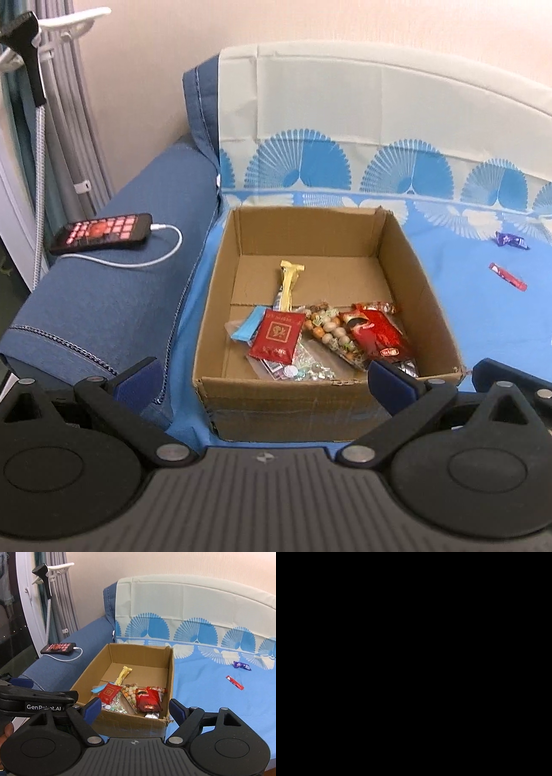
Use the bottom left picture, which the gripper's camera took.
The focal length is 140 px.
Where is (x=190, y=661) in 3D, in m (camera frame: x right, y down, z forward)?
(0.265, -0.013, 0.659)

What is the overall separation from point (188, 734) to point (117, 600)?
84.3 centimetres

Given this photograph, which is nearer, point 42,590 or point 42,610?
point 42,590

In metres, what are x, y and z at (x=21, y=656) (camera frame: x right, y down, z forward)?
(-1.105, -0.083, 0.962)

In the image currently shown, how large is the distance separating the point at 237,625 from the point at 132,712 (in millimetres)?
759

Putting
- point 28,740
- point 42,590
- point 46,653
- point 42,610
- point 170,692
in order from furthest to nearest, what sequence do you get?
point 42,610 → point 42,590 → point 46,653 → point 170,692 → point 28,740

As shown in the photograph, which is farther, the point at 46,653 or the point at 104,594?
the point at 104,594

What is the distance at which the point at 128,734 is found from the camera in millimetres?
336

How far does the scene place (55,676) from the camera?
417 mm

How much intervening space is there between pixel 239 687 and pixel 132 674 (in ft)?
1.574

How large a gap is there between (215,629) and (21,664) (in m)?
1.604

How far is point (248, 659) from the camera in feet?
2.057

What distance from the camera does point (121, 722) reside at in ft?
1.017

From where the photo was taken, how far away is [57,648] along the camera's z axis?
50.8cm

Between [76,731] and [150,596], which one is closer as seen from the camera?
[76,731]

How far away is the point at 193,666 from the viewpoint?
0.624m

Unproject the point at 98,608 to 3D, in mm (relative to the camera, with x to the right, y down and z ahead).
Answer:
(-325, -461, 1043)

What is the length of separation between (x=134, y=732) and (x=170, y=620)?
2.105 ft

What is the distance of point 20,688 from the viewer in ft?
0.343

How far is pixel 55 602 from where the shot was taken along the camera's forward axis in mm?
754

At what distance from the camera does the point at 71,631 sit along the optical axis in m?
1.076

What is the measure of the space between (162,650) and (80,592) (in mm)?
918

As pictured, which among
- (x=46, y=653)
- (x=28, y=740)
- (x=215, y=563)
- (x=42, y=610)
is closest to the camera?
(x=28, y=740)
